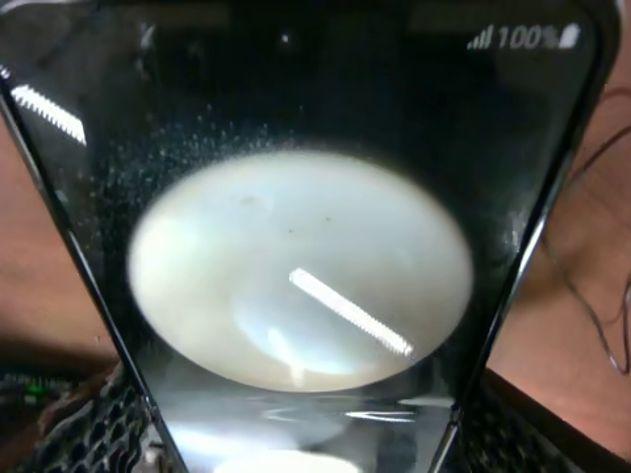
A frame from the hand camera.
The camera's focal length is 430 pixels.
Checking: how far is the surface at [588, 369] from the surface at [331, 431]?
65.0 centimeters
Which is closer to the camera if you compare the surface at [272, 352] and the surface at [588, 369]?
The surface at [272, 352]
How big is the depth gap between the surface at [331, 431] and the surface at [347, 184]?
3.3 centimeters
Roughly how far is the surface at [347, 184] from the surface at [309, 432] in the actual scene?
6.3 centimeters
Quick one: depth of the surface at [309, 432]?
9.7 centimeters
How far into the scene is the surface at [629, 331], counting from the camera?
59.2 centimeters
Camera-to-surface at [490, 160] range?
6.1 centimeters
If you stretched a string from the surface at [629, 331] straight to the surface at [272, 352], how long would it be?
68.5 centimeters
